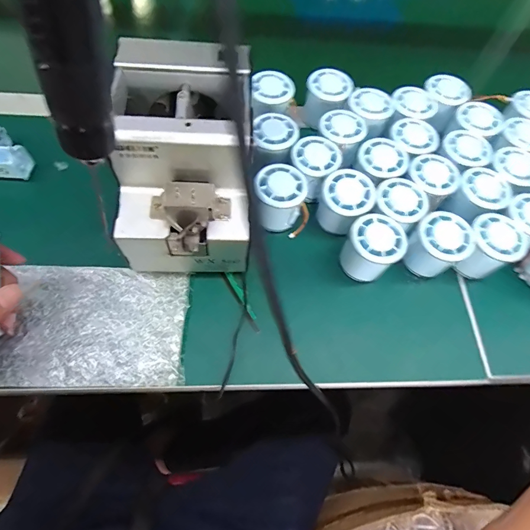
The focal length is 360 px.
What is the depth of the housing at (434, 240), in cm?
39.8
